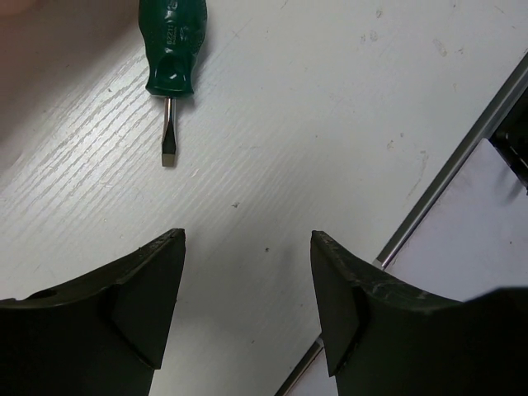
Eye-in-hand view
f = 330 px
Prompt: To hide the thin metal shaft located at (x=169, y=148), which half of the photo should you cover, the left or right?
Response: left

Prompt: If someone crossed the thin metal shaft located at (x=169, y=148) over to the gripper's opposite side, would it move right or left as seen by the camera?
Response: right

Prompt: Imagine arms parked at each side of the frame. Which arm, right or left, would need to stretch less to reach the stubby green-handled screwdriver located at (x=171, y=24)?
Response: left

Prompt: If the image were rotated by four quarter turns, would the stubby green-handled screwdriver located at (x=171, y=24) sit on the left or right?
Response: left

